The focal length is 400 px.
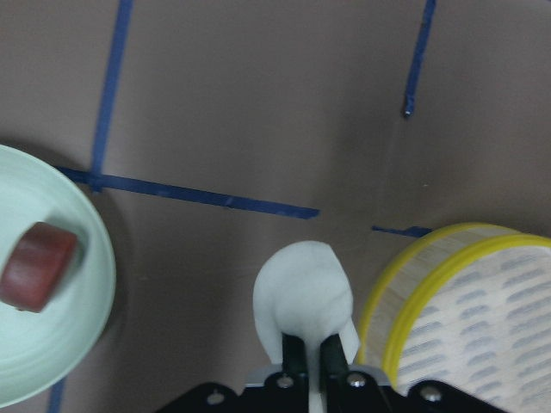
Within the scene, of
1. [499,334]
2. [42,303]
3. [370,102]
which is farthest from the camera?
[370,102]

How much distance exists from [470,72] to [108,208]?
33.3cm

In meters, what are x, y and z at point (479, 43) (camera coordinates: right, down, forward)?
(0.180, -0.147, 0.356)

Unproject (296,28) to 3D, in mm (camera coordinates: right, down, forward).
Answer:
(15, -146, 325)

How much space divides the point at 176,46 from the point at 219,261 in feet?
0.57

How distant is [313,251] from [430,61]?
256 millimetres

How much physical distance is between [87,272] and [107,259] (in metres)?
0.03

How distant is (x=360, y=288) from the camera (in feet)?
1.19

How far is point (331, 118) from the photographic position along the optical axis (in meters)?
0.34

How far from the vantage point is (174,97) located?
31.5 cm

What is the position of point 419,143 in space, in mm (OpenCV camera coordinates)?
(127, -58, 356)

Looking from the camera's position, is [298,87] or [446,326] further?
[298,87]

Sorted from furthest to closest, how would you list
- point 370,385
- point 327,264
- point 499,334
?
point 499,334
point 327,264
point 370,385

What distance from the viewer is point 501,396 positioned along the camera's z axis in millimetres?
310

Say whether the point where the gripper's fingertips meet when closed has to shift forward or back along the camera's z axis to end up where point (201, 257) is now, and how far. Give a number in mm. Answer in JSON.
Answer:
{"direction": "forward", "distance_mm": 173}

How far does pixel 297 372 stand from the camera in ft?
0.40

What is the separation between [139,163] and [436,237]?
0.26 metres

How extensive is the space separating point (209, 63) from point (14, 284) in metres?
0.21

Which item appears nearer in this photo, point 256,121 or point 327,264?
point 327,264

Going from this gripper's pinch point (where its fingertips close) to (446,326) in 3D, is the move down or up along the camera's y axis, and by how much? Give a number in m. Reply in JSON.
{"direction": "down", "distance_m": 0.032}

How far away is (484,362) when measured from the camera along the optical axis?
0.31 m

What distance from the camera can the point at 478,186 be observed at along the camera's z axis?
1.221ft

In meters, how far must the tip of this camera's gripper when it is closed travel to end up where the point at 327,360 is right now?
0.03

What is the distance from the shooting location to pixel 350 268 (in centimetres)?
35.9

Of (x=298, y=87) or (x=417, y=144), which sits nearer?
(x=298, y=87)

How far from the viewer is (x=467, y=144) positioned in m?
0.36

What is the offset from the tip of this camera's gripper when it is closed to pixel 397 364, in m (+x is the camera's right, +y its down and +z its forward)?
(0.075, 0.057, 0.133)
